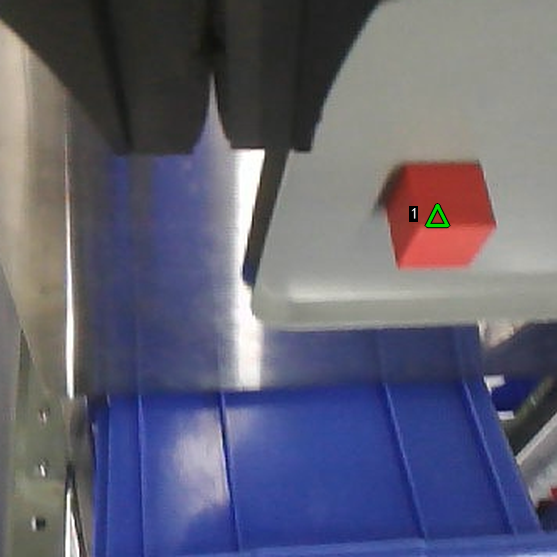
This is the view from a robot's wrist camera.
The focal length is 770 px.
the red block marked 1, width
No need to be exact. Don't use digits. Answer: Two inches
